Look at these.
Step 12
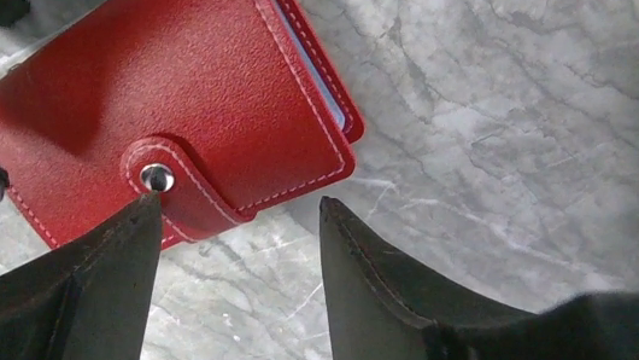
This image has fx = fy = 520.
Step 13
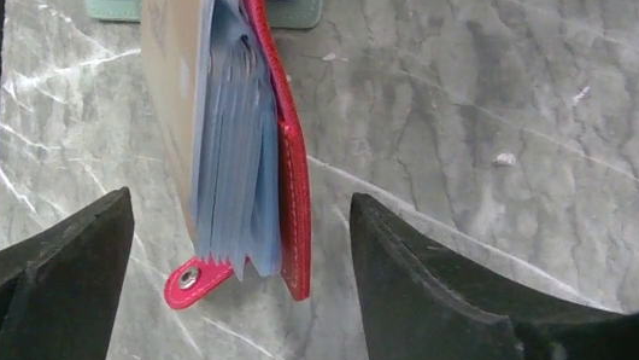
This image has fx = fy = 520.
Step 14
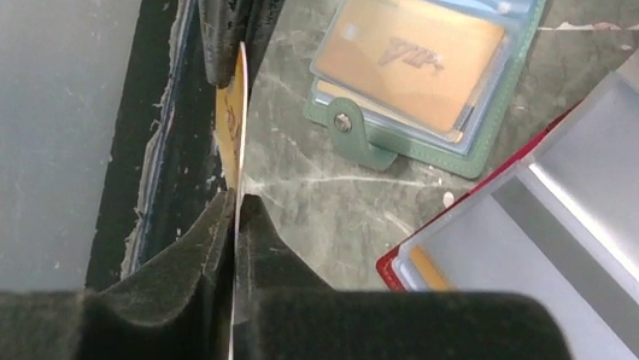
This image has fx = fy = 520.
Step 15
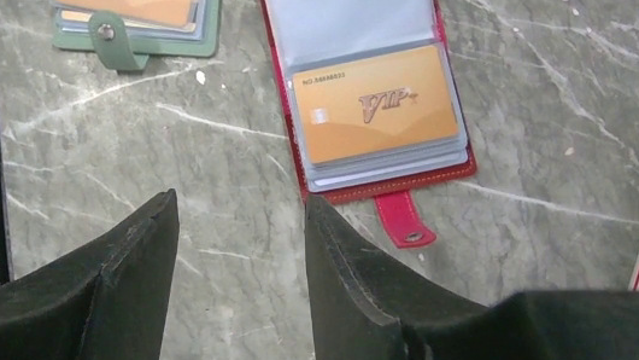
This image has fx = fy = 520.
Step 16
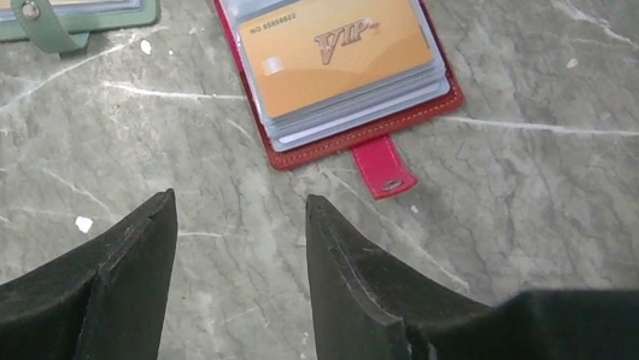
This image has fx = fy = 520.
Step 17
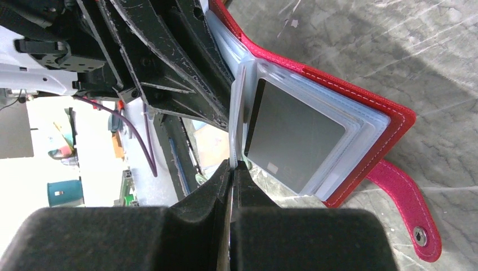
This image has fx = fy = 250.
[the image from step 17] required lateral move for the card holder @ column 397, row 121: Right
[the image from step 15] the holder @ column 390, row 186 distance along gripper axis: 3.8 inches
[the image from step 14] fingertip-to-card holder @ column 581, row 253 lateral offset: 5.1 inches to the right
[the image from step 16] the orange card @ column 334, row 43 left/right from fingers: 1.7 inches to the right
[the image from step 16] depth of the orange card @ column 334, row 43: 10.4 inches
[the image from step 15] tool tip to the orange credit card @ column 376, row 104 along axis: 5.1 inches
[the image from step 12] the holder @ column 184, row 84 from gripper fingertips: 1.5 inches
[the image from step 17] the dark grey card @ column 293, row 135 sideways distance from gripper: 1.3 inches to the right
